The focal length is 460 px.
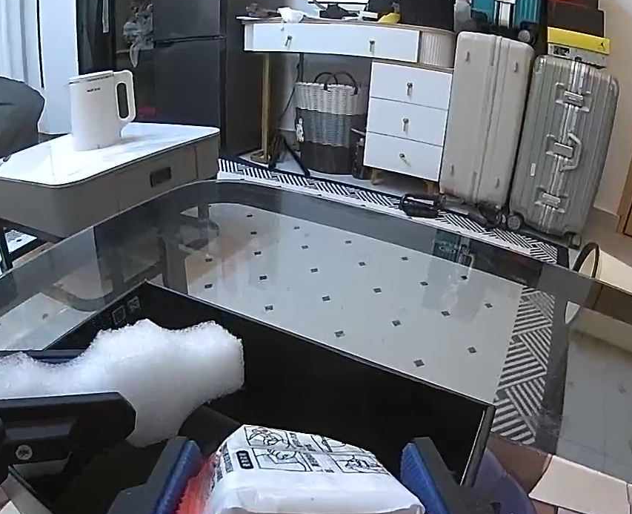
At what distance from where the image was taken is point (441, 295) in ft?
1.33

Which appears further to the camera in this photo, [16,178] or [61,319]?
[16,178]

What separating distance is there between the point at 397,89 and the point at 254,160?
864mm

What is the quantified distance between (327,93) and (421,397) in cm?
200.2

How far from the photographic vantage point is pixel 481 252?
0.48m

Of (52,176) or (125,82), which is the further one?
(125,82)

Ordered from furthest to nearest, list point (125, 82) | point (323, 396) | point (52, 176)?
1. point (125, 82)
2. point (52, 176)
3. point (323, 396)

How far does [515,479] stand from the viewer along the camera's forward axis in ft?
0.68

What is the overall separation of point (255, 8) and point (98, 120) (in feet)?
3.86

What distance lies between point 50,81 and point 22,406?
3.54m

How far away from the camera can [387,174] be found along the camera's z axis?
204.9cm

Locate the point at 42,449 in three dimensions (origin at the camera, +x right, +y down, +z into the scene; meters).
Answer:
(-0.075, 0.050, 0.100)

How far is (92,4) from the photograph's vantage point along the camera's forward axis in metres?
2.35

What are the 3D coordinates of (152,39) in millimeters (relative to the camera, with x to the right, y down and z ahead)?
(-879, -1249, 2226)

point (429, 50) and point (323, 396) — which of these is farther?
point (429, 50)

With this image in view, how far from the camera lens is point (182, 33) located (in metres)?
2.12

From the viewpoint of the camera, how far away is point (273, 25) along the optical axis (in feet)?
6.31

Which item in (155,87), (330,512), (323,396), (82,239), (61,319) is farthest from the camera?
(155,87)

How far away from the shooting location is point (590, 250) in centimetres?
109.5

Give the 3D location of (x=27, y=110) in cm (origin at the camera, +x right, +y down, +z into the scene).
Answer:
(-118.1, -67.1, 155.9)

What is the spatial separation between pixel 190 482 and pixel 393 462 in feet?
0.37

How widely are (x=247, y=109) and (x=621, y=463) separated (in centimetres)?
233.1

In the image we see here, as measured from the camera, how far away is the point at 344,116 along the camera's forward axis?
79.48 inches
